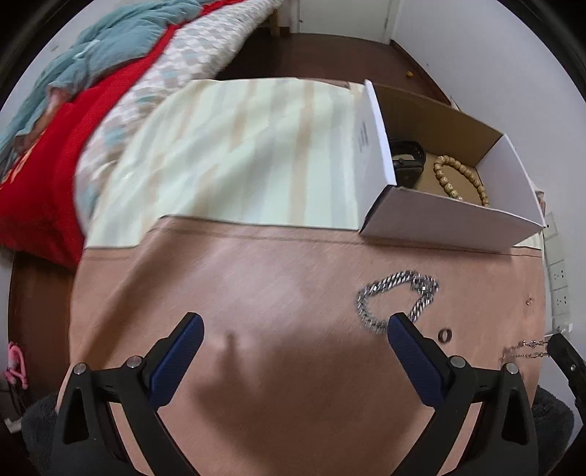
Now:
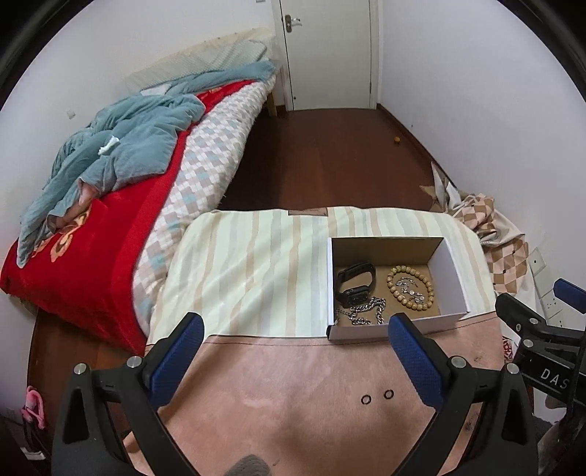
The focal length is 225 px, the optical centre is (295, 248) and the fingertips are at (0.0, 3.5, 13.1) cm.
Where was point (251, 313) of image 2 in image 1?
[233, 181]
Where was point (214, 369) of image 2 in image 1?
[167, 275]
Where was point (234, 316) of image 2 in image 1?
[203, 185]
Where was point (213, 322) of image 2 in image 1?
[171, 199]
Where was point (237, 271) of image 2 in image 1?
[219, 130]
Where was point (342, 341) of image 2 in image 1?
[381, 239]
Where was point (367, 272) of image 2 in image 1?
[408, 154]
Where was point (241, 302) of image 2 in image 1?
[219, 166]
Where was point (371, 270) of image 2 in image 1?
[417, 149]
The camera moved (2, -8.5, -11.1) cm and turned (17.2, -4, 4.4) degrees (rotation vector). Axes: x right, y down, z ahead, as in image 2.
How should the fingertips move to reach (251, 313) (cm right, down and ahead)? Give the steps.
Same point in image 1: (233, 181)
Lens distortion: too large to triangulate
Depth by eye ≈ 29.0 cm
Right of the camera ≈ -5.9 cm
Down from the camera ≈ 8.8 cm
From the fingertips = (right, down, depth) - fingertips = (-5.9, 8.8, 29.0) - (0.0, 3.5, 13.1) = (-5.9, 5.3, 15.9) cm
Would closing now pinch that exact spot? no
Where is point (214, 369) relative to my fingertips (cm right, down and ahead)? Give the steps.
Same point in image 1: (167, 275)
Lens distortion: too large to triangulate
Depth by eye ≈ 25.0 cm
Right of the camera ≈ -10.6 cm
Down from the camera ≈ 15.9 cm
From the fingertips = (right, down, depth) - fingertips = (-10.6, 15.9, 25.0) - (0.0, 3.5, 13.1) = (-10.6, 12.4, 11.9) cm
Would closing now pinch that exact spot? no
